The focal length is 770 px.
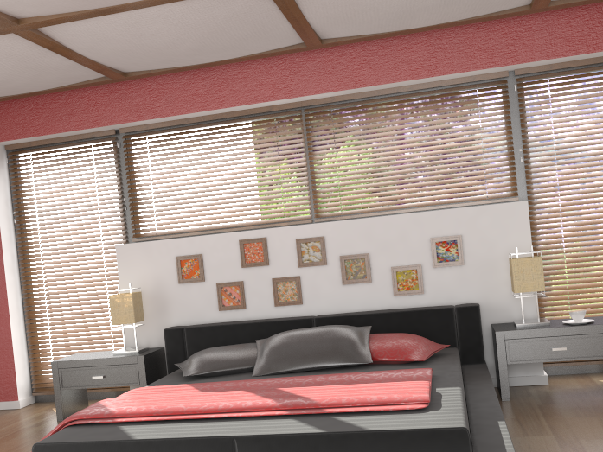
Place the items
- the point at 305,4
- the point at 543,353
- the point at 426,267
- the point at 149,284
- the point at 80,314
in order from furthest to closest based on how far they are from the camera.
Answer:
1. the point at 80,314
2. the point at 149,284
3. the point at 426,267
4. the point at 543,353
5. the point at 305,4

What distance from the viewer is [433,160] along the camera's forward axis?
5537 millimetres

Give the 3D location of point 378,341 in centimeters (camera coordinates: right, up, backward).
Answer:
(46, -70, -463)

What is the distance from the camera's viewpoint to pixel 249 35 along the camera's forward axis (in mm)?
4637

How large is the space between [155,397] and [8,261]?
2711mm

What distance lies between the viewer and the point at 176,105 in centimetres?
563

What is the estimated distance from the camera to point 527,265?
15.7 ft

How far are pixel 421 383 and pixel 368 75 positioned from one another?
2.52m

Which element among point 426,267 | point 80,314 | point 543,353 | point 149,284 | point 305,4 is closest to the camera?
point 305,4

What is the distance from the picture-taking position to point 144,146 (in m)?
5.88

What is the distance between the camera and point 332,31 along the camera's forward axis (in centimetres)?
490

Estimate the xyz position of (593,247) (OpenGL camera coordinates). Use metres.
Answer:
(1.95, -0.15, -5.29)

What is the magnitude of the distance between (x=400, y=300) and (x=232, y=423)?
2.18 metres

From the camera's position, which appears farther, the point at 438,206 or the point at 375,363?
the point at 438,206

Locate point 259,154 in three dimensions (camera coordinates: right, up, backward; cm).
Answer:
(-32, 53, -572)

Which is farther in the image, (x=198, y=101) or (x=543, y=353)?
(x=198, y=101)

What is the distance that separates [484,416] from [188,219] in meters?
3.02

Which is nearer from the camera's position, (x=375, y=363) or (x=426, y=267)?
(x=375, y=363)

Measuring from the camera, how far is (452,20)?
195 inches

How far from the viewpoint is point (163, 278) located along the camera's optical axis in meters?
5.53

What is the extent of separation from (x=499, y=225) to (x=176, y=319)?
2.34 metres

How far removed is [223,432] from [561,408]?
7.11ft

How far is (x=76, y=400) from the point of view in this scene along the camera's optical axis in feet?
17.8
